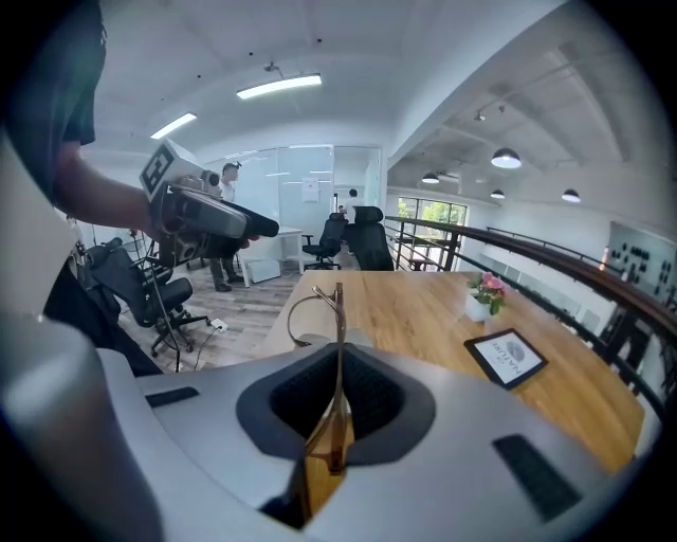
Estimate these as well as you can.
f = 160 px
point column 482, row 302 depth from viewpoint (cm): 35
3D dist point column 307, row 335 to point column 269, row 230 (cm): 23
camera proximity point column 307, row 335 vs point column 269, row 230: point column 269, row 230
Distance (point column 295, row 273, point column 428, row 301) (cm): 248
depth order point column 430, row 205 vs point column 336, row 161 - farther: point column 430, row 205
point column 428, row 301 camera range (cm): 50
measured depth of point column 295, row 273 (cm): 273
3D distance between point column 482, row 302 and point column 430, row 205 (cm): 586
